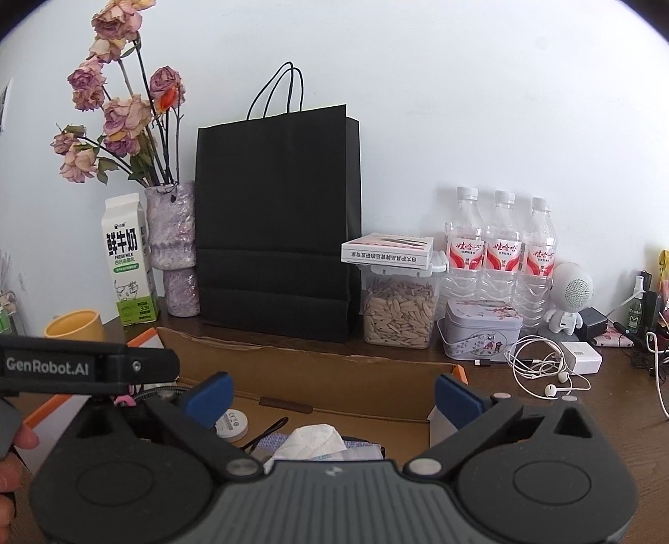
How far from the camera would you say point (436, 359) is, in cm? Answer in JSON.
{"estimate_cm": 39.5}
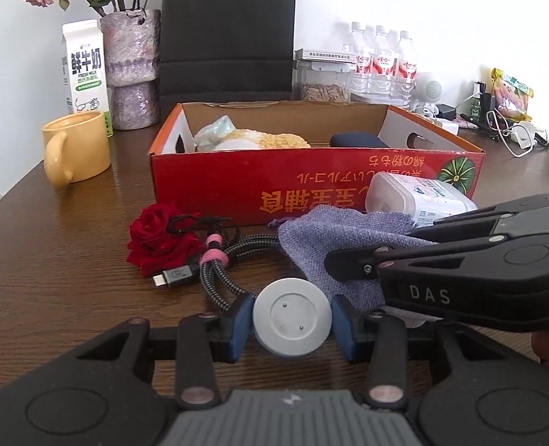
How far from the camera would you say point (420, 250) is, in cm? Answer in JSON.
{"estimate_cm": 13.2}
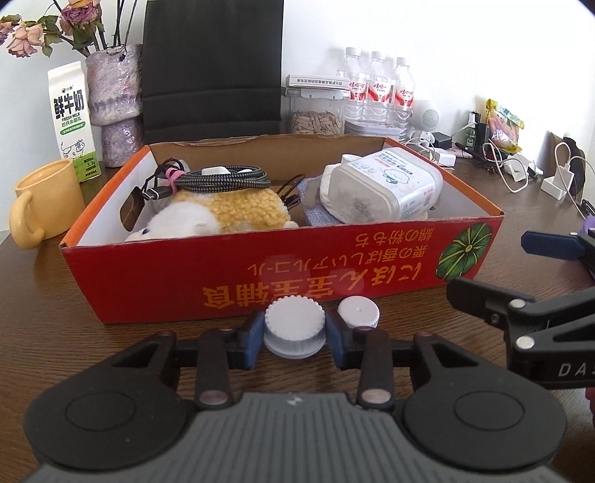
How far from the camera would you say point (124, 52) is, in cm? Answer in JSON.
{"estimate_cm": 32.2}
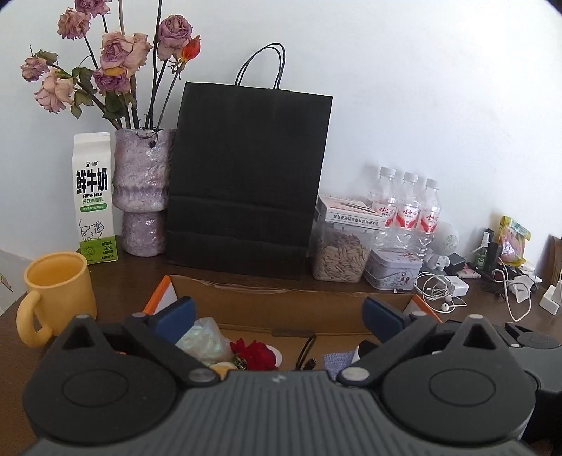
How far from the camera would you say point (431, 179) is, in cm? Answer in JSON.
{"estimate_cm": 51.4}
